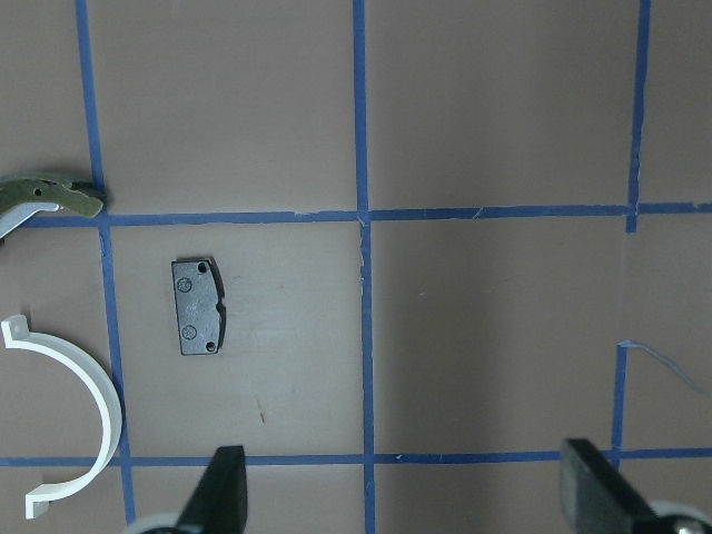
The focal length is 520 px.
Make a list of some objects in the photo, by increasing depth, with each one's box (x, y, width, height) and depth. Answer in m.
green curved handle: [0, 172, 103, 46]; 0.445 m
white curved plastic bracket: [1, 315, 121, 205]; 0.470 m

